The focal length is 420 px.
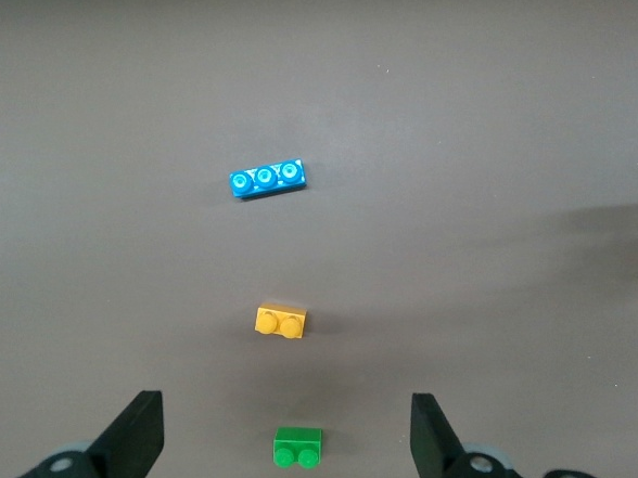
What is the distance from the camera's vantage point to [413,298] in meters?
0.58

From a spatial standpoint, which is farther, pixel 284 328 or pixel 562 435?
pixel 562 435

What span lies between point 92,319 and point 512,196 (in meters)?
0.61

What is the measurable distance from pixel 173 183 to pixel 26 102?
0.23 m

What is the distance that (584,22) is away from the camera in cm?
55.8

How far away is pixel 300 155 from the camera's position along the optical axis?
57.5 cm

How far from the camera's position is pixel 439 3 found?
561mm

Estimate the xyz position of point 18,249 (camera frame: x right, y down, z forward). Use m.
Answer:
(-0.426, 0.015, 0.589)

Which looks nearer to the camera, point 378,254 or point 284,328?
point 284,328

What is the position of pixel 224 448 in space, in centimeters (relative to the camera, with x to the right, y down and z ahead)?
(-13.7, 30.1, 59.7)

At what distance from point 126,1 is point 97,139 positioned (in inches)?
7.52

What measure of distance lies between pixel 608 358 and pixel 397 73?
19.22 inches

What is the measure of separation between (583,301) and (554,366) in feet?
0.32

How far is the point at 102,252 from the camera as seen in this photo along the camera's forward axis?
0.59 metres

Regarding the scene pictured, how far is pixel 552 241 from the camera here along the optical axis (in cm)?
57.3

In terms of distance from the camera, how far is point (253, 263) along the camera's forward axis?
583mm

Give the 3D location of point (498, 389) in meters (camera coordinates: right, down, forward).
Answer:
(0.251, 0.211, 0.584)

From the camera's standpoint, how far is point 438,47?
1.849 feet

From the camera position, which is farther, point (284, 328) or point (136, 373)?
point (136, 373)

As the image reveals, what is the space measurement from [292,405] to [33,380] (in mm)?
377

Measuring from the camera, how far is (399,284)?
58.0 cm
